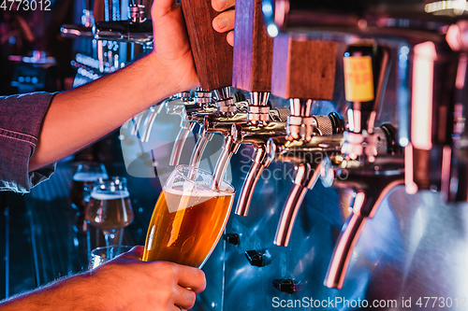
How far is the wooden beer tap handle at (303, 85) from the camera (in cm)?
51.8
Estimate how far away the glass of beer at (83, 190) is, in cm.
227.5
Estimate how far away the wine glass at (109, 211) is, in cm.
174.3
